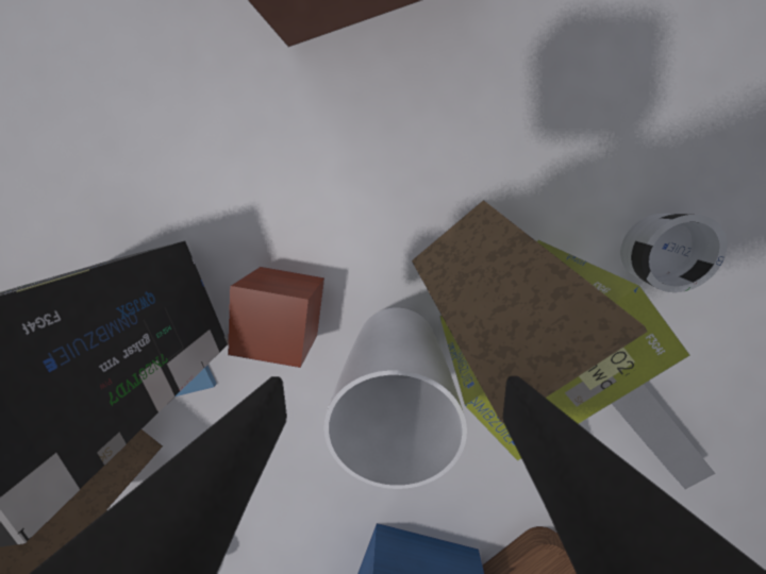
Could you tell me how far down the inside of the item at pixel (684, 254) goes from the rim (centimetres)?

approx. 1.5 centimetres

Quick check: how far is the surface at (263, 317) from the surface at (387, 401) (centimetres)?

approx. 8.0 centimetres

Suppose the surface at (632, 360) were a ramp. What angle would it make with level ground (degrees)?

approx. 0°

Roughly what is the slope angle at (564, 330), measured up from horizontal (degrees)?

approx. 68°

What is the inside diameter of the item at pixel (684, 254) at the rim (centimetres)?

approx. 3.1 centimetres

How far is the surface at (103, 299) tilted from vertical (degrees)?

approx. 0°

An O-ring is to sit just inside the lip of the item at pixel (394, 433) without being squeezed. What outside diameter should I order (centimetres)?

approx. 5.1 centimetres

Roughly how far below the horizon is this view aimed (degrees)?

approx. 72°

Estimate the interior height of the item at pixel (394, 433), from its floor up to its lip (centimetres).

approx. 7.1 centimetres

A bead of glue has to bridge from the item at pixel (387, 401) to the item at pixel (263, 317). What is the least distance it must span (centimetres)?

approx. 2.1 centimetres

